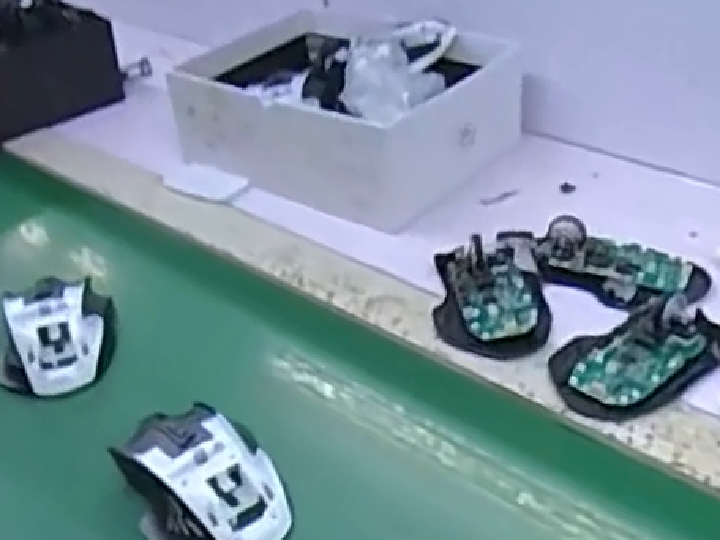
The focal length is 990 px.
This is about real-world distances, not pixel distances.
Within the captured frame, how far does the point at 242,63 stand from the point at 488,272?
1.160 ft

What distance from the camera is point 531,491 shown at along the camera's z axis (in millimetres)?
518

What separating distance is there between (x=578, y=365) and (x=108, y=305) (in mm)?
315

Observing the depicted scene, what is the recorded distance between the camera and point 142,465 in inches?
20.05

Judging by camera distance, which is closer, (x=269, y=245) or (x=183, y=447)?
(x=183, y=447)

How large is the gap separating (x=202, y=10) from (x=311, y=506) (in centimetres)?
151.1

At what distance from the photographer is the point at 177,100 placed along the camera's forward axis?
0.834 metres

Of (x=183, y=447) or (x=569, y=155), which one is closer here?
(x=183, y=447)

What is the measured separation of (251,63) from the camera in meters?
0.907

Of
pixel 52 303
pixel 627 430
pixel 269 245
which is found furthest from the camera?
pixel 269 245

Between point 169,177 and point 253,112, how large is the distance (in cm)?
9.5

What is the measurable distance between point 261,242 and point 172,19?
3.888ft

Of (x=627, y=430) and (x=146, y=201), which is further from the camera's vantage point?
(x=146, y=201)

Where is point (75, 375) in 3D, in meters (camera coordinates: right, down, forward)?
(-0.181, 0.067, 0.623)

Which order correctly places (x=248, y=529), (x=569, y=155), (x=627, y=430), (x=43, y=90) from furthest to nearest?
1. (x=43, y=90)
2. (x=569, y=155)
3. (x=627, y=430)
4. (x=248, y=529)

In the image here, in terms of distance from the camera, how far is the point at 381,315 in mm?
664

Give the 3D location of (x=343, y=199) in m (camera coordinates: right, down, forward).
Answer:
(-0.013, -0.055, 0.768)

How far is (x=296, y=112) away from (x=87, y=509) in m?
0.378

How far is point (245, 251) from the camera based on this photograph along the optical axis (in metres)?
0.743

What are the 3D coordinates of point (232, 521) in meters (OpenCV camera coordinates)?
(-0.064, 0.127, 0.495)

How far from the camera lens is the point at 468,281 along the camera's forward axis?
2.179 feet

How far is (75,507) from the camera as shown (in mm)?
525

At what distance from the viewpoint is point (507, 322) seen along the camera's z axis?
619 millimetres
